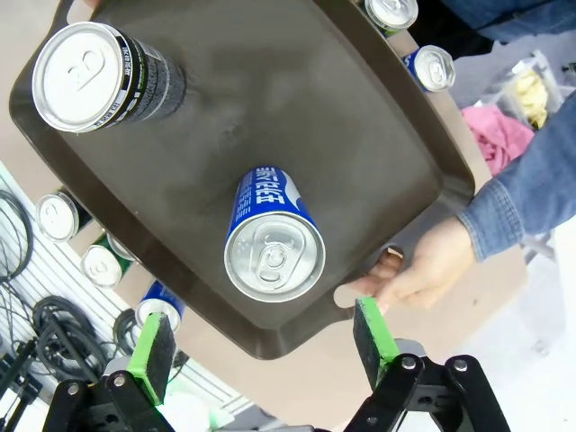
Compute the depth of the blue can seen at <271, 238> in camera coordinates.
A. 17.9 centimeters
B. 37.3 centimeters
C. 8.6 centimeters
A

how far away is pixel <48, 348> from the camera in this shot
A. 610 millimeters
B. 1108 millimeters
A

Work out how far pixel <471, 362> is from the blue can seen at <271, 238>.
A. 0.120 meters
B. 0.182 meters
A

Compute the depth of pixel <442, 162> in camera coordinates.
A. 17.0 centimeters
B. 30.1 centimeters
B

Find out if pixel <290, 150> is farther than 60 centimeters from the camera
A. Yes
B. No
B

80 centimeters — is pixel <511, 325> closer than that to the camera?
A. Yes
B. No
B

